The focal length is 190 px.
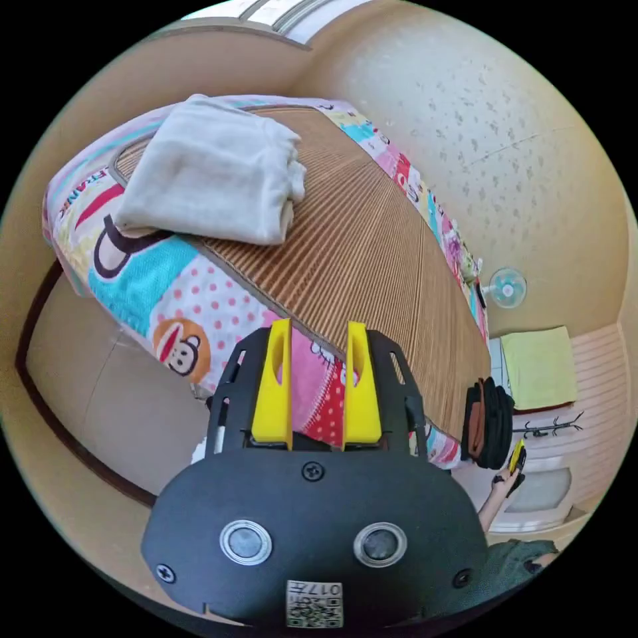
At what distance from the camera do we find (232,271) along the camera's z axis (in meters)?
0.198

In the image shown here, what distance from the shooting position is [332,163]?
400 millimetres

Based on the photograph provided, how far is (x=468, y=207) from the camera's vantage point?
1.018m

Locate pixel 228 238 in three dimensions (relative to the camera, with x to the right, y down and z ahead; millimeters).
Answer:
(-113, -106, 195)

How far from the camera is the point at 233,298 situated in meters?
0.192

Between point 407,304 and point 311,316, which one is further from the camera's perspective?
point 407,304

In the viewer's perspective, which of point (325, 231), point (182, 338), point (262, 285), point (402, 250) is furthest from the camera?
point (402, 250)

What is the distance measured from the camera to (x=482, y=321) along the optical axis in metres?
1.160

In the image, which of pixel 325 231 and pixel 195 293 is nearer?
pixel 195 293

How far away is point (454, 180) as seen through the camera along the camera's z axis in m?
0.914

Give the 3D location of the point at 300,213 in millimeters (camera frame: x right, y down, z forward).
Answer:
(-39, -201, 299)

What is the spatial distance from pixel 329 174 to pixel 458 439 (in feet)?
3.420

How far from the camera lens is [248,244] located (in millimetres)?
226

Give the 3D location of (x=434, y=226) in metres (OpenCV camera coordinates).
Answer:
(0.654, -0.583, 0.888)

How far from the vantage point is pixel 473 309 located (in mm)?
1038

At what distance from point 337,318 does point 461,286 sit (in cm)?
105.8

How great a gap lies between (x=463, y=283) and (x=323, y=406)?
1253 mm

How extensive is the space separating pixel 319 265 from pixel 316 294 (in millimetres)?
55

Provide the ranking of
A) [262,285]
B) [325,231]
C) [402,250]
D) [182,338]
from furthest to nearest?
1. [402,250]
2. [325,231]
3. [262,285]
4. [182,338]

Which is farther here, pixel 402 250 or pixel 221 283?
pixel 402 250

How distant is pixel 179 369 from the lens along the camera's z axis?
0.493ft

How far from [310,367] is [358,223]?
0.344 m

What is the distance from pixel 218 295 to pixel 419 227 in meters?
0.798
